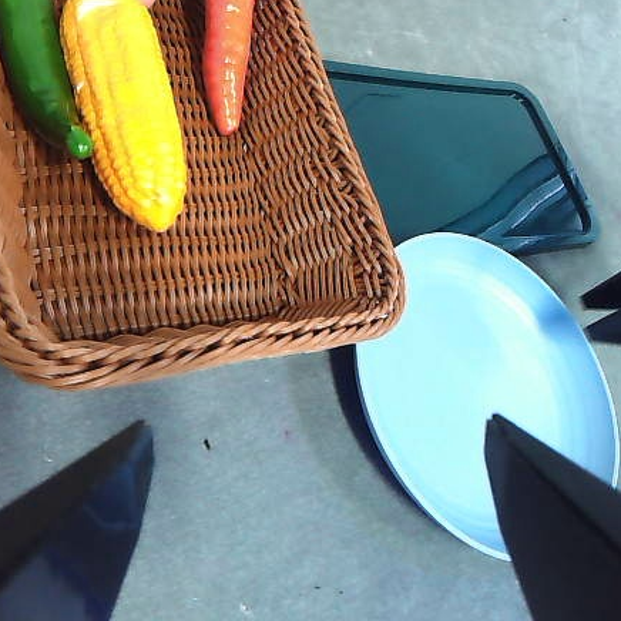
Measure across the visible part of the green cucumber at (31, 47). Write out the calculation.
Real size ≈ 2.7 cm
Edges: (2, 56), (58, 41)
Size in pixels = sqrt((58 - 2)^2 + (56 - 41)^2) = 58 px
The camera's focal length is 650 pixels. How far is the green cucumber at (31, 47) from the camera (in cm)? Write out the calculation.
Distance = focal length * real size / size in pixels = 650 * 2.7 / 58 = 30.3 cm
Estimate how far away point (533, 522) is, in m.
0.099
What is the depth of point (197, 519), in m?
0.296
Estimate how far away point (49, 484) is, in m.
0.095
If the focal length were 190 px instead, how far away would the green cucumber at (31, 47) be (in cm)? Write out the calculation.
Distance = focal length * real size / size in pixels = 190 * 2.7 / 58 = 8.8 cm
